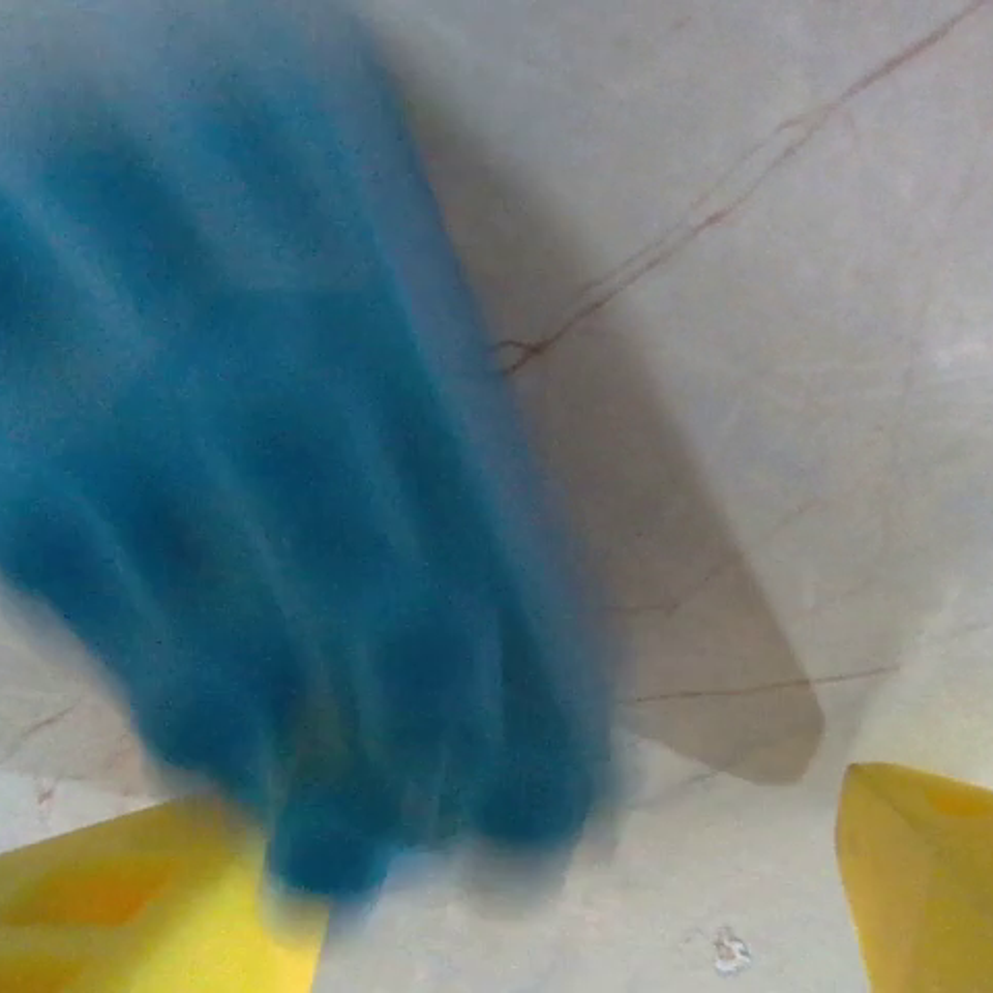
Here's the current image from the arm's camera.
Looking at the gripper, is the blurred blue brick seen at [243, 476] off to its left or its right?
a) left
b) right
a)
